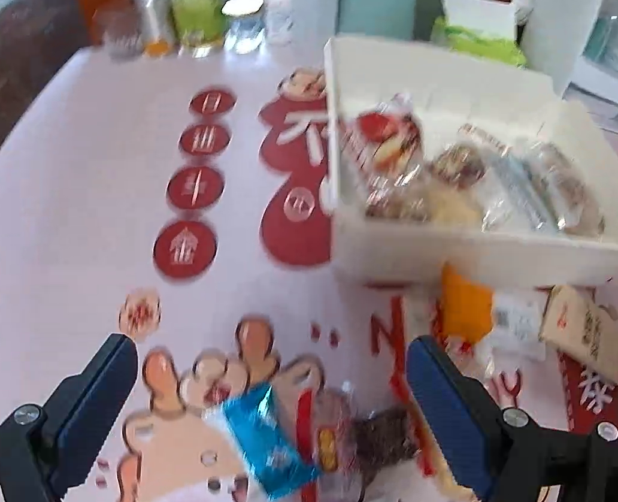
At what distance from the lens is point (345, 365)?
254 mm

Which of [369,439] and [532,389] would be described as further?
[532,389]

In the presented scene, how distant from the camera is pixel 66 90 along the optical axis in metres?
0.42

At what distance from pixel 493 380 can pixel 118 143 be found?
43.2cm

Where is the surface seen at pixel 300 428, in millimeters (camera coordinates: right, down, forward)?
(-3, 118, 225)

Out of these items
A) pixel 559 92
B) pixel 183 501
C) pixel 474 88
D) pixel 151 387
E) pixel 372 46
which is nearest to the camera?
pixel 183 501

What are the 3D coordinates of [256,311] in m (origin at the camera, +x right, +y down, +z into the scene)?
(-0.039, 0.045, 0.271)

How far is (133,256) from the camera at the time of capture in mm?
287

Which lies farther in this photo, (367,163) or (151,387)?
(367,163)

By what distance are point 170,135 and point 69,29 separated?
1714 millimetres

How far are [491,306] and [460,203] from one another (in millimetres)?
93

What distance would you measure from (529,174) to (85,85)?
566mm

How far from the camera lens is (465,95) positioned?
0.38 metres

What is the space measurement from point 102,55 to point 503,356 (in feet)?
2.20

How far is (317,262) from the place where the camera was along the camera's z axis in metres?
0.30

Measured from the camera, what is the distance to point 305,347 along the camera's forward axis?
0.850 feet

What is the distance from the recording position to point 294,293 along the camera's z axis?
28.0cm

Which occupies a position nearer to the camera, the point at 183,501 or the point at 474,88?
the point at 183,501

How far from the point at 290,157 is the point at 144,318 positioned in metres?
0.20

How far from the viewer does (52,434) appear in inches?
2.26

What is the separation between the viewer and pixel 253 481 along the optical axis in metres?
0.21

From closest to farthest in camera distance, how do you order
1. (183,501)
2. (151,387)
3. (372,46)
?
(183,501) < (151,387) < (372,46)

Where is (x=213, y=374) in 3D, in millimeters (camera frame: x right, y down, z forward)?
(-66, 87, 243)
